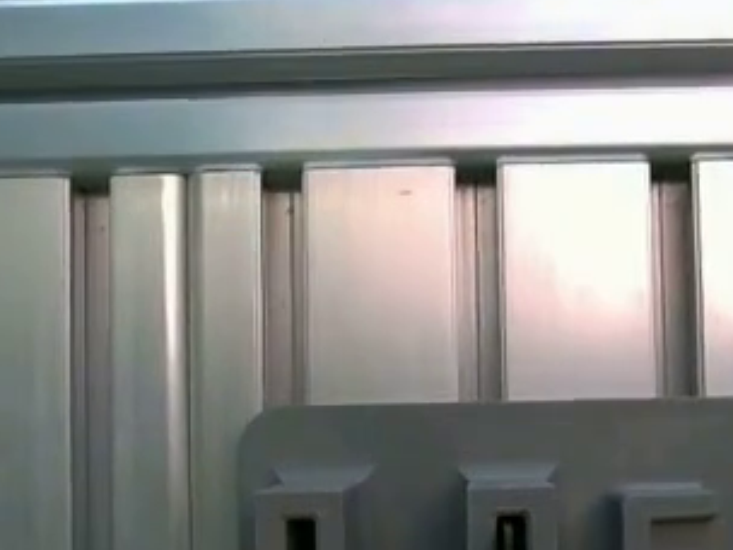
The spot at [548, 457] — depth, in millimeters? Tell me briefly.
The spot at [548, 457] sits 181 millimeters from the camera.
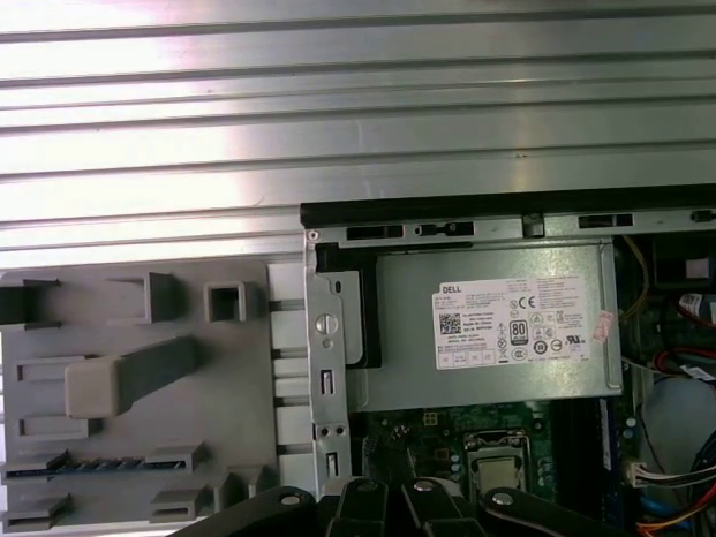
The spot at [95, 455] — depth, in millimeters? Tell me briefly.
The spot at [95, 455] sits 364 millimeters from the camera.
